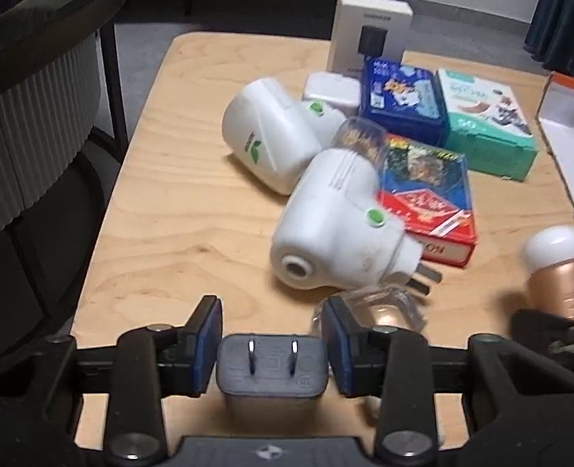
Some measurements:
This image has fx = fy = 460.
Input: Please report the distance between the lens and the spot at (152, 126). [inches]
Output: Around 12.2 inches
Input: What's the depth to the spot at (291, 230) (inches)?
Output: Around 7.8 inches
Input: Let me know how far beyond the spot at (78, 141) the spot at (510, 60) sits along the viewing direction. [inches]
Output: Around 38.9 inches
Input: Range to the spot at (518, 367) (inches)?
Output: Around 3.4 inches
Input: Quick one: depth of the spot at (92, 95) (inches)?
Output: Around 21.0 inches
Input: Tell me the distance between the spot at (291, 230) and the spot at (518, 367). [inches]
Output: Around 4.9 inches
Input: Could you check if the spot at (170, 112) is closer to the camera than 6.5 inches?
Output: No
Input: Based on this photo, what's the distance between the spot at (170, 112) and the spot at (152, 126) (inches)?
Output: Around 0.9 inches
